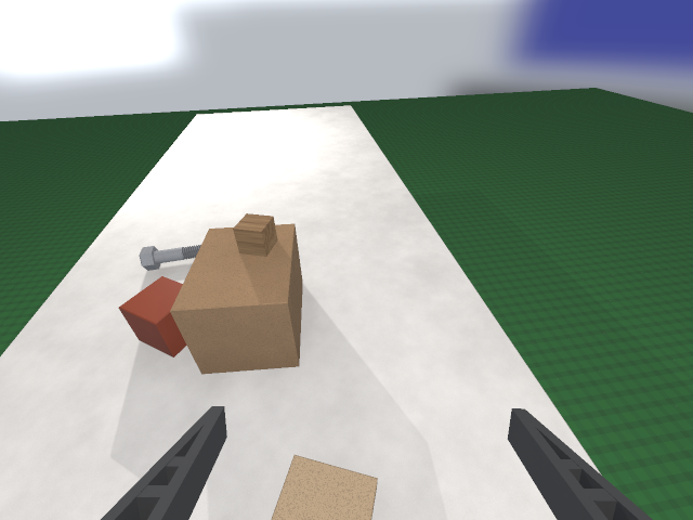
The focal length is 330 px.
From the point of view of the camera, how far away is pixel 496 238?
1.813 meters

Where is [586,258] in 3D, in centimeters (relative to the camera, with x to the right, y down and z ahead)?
(121.2, -0.8, 166.0)

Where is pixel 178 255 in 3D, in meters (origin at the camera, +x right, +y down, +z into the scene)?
(-0.254, -0.007, 0.496)

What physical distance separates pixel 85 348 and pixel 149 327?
0.359 ft

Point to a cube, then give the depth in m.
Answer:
[256,234], 0.339 m

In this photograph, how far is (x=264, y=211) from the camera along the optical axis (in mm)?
636

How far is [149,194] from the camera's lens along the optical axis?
0.706 m

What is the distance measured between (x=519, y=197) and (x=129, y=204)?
7.281 ft

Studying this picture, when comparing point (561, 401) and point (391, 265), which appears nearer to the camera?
point (391, 265)

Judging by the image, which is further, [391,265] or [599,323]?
[599,323]

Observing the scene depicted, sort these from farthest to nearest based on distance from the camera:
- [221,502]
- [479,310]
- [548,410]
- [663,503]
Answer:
[663,503] > [479,310] > [548,410] > [221,502]

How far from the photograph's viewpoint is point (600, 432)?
3.253 ft

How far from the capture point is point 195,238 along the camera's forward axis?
0.566m

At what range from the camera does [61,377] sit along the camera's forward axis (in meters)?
0.356

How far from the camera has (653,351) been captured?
3.987 ft

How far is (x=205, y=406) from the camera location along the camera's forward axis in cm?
32.7

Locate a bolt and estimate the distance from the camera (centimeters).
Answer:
(158, 258), 49.1 centimeters

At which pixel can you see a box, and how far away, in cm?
(325, 493), 24.7 cm

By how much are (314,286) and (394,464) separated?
243 millimetres

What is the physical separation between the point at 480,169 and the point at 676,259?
131.1 cm
